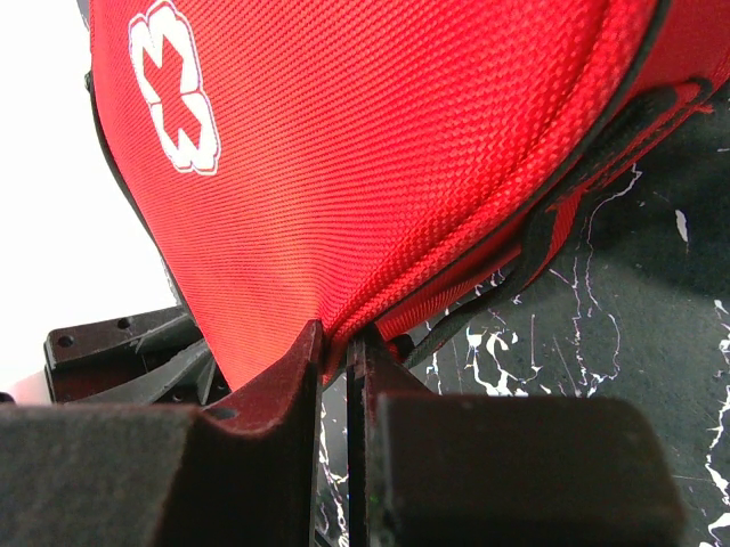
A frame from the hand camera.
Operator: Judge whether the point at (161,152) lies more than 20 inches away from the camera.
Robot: no
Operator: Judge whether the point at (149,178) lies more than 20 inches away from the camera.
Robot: no
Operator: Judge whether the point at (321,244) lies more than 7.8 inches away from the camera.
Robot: no
